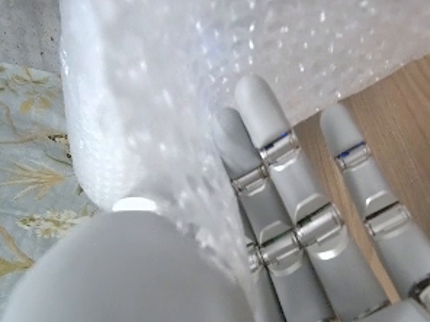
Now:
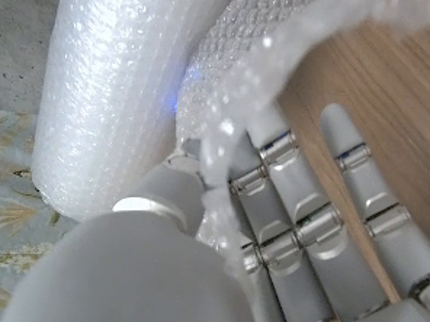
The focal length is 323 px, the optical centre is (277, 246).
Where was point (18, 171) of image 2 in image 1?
[53, 136]
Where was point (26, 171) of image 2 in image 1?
[61, 137]
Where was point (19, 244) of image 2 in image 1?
[43, 208]
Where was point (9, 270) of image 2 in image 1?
[30, 233]
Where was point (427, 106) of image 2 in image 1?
out of view
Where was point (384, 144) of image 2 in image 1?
out of view
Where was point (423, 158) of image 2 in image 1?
out of view
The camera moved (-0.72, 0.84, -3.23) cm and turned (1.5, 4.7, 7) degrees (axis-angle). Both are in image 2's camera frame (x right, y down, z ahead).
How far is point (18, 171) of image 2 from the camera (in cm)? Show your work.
Match in image 1: (53, 136)
Lens distortion: small, but non-square pixels can throw off triangulation
Depth by eye ≈ 66.8 cm
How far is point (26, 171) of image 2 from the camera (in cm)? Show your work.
Match in image 1: (61, 137)
Lens distortion: small, but non-square pixels can throw off triangulation
Depth by eye ≈ 67.5 cm
